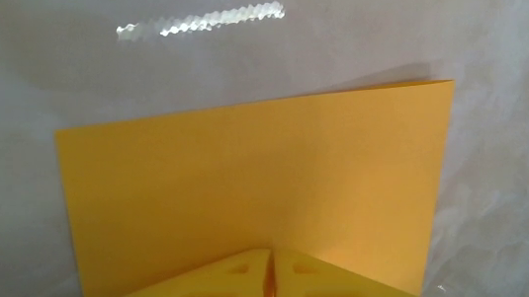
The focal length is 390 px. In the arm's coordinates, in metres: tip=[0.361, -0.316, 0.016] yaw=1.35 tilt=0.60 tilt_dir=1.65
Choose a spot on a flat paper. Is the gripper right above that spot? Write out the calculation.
Flat paper: pixel (254, 171)
Where the gripper would land: (270, 266)
Offset right in the picture ≈ -0.005 m
Offset up in the picture ≈ 0.027 m
Picture right, in the arm's axes = (cos(yaw), sin(yaw)) = (cos(1.35), sin(1.35)) = (0.219, 0.976)
Picture up, in the arm's axes = (-sin(yaw), cos(yaw)) = (-0.976, 0.219)
Move = offset right × picture right + offset up × picture up = -0.005 × (0.219, 0.976) + 0.027 × (-0.976, 0.219) = (-0.027, 0.001) m
Goal = tip + move = (0.361, -0.316) + (-0.027, 0.001) = (0.334, -0.315) m
Length of the move = √((-0.027)² + 0.001²) = 0.027 m
Lined up (within 0.02 m)? 0.027 ≥ 0.02, so no
